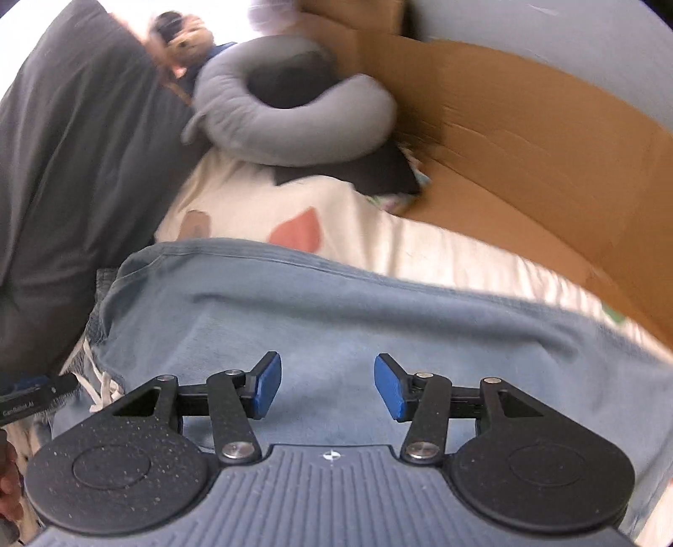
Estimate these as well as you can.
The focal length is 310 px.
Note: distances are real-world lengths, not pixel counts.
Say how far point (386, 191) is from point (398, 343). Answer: About 209 millimeters
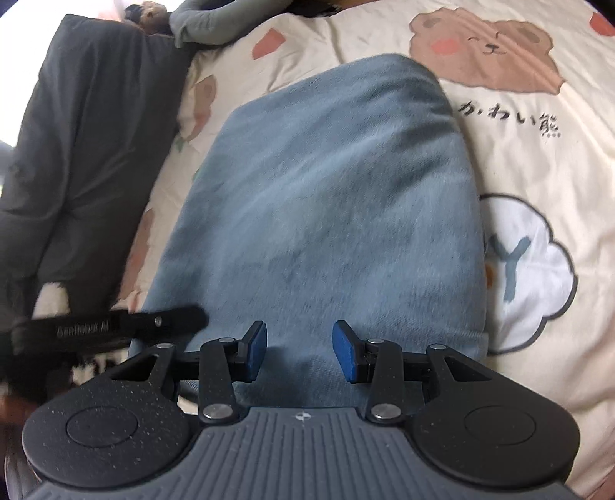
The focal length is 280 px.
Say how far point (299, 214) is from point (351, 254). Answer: About 46 millimeters
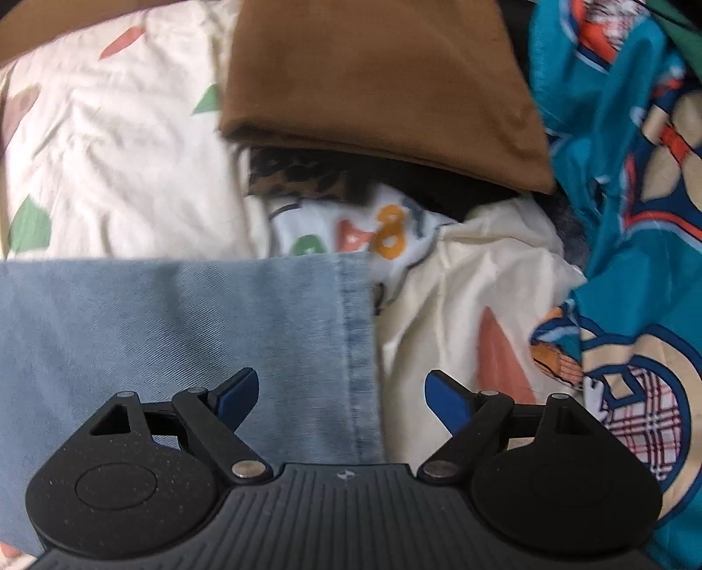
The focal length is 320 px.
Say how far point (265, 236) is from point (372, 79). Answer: About 129 millimeters
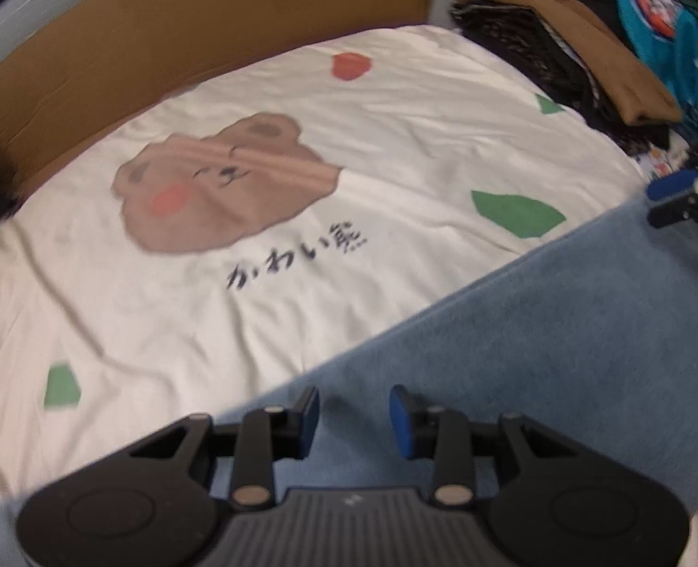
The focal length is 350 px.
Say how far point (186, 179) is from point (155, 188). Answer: About 33 millimeters
